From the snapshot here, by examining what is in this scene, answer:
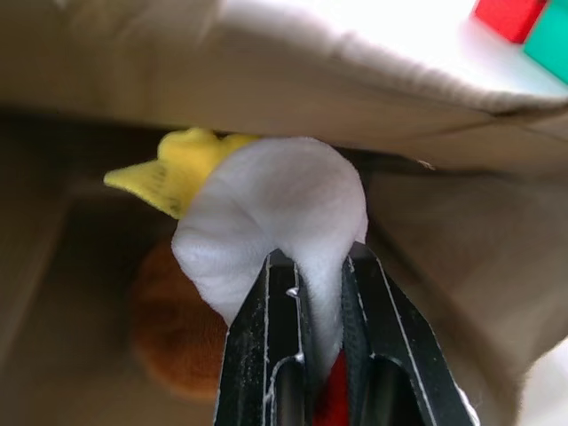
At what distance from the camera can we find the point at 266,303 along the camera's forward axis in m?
0.07

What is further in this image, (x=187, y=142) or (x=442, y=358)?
(x=187, y=142)

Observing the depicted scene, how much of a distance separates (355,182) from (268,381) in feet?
0.17

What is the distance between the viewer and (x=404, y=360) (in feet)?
0.19

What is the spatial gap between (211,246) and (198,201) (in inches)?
0.54

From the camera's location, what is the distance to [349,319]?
0.07 meters

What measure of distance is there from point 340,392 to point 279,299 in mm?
24

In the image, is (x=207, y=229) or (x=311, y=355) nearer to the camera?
(x=311, y=355)

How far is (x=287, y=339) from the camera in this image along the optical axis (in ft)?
0.20

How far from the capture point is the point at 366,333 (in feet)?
0.21

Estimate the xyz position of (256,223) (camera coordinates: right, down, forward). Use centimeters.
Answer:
(-0.6, 0.3, 9.1)

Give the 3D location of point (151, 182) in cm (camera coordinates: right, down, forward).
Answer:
(-4.0, -1.0, 10.9)

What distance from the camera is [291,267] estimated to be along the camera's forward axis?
76 millimetres

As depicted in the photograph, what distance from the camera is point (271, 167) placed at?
0.09 metres

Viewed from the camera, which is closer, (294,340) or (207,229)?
(294,340)

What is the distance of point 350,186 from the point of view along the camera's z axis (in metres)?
0.09

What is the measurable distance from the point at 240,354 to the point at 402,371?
2.7 centimetres
